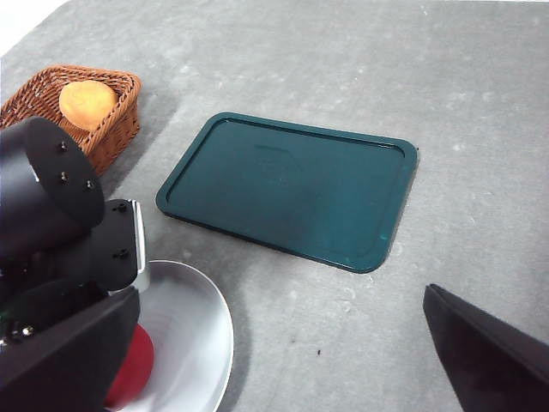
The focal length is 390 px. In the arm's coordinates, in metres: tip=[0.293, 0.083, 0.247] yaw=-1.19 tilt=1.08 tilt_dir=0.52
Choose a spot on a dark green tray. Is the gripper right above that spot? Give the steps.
Dark green tray: pixel (310, 192)
Spot straight below the gripper: below the image
Offset right in the image ≈ -0.019 m
Offset up in the image ≈ 0.219 m
Image right, in the arm's axes = (cos(yaw), sin(yaw)) = (cos(-1.19), sin(-1.19)) = (0.372, -0.928)
Image up, in the arm's axes = (-sin(yaw), cos(yaw)) = (0.928, 0.372)
Move = offset right × image right + offset up × image up = -0.019 × (0.372, -0.928) + 0.219 × (0.928, 0.372) = (0.196, 0.099) m
New position = tip + move = (0.293, 0.083) + (0.196, 0.099) = (0.489, 0.182) m
Distance to move = √(0.196² + 0.099²) = 0.220 m
Lined up (within 0.02 m)? 0.220 ≥ 0.02, so no
